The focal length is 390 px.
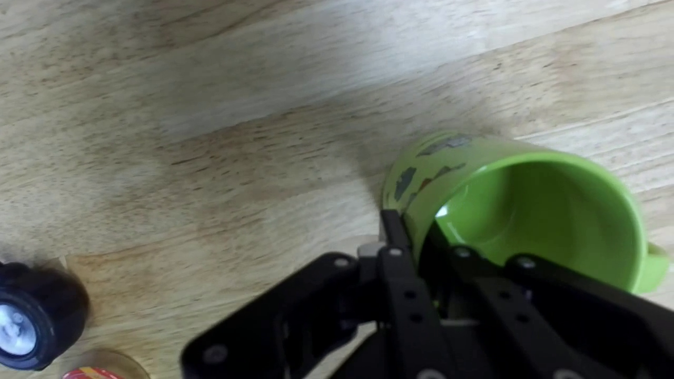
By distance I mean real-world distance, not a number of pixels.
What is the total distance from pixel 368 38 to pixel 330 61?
0.080 feet

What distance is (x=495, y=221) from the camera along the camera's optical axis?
0.231 metres

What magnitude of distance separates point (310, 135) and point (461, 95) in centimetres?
9.0

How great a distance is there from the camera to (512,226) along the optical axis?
0.741 ft

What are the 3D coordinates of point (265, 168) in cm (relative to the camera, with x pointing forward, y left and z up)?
(23.8, 4.5, 1.4)

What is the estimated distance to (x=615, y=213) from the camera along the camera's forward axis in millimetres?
152

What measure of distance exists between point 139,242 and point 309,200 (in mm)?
117

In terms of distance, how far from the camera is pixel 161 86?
0.229 m

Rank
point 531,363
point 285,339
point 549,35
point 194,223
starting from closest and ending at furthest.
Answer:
point 531,363
point 285,339
point 549,35
point 194,223

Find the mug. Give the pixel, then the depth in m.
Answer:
(558, 205), 0.192 m

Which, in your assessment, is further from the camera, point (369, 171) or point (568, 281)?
point (369, 171)

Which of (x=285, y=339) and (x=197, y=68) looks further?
(x=197, y=68)

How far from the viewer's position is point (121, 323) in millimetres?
271

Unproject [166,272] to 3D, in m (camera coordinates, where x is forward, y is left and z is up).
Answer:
(0.259, 0.116, -0.055)

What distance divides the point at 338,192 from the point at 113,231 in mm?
151

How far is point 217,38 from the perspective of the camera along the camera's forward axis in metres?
0.220

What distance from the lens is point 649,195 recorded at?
228 mm

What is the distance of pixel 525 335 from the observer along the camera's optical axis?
8.3cm
